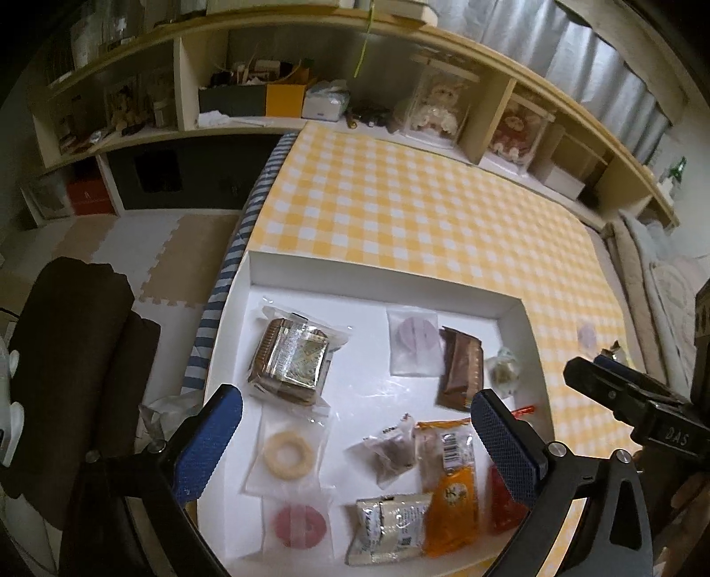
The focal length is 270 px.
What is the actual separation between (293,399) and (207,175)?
66.6cm

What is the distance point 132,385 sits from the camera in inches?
13.36

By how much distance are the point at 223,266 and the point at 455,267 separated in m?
0.300

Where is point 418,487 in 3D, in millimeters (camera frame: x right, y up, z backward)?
(56, -160, -205)

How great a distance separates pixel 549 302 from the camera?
0.384 meters

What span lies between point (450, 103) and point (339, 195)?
16.56 inches

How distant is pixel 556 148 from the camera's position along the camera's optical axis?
551mm

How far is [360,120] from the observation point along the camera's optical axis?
55.5cm

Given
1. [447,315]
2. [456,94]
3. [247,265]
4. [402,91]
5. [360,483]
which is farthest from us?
[402,91]

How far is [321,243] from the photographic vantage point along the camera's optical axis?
1.042 feet

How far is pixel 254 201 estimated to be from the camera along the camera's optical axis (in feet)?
1.127

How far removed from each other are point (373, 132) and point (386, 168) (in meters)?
0.179

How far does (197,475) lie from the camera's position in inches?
2.57

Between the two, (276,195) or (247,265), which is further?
(276,195)

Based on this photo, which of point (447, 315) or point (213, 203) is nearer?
point (447, 315)

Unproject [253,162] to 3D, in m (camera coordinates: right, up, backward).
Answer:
(-0.251, 0.360, -0.568)

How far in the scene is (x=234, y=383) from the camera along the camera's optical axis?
0.215 m

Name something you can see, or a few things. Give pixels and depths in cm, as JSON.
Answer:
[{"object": "white cardboard tray", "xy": [385, 283], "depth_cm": 27.3}]
